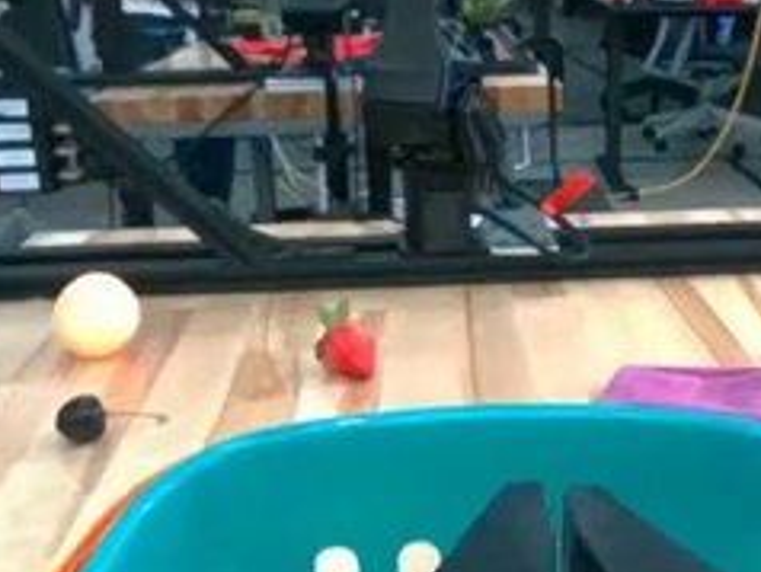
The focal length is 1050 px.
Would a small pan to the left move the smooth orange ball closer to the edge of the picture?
no
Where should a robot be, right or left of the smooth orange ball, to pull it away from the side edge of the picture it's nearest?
right
